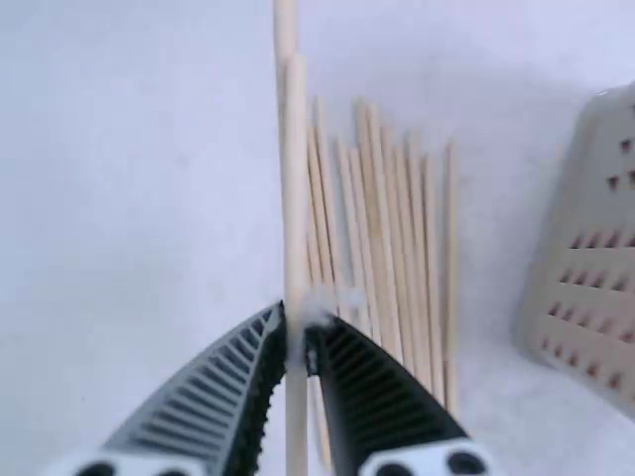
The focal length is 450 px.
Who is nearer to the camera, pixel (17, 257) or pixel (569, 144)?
Pixel (569, 144).

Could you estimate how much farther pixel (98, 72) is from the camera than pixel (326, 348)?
~13.8 centimeters.

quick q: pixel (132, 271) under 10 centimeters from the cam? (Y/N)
N.

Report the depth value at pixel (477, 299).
~23.1 centimeters.

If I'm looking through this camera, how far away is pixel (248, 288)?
~24.5 centimeters.

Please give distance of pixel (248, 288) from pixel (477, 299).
~12.1 centimeters.

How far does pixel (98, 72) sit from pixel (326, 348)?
~22.3 centimeters.

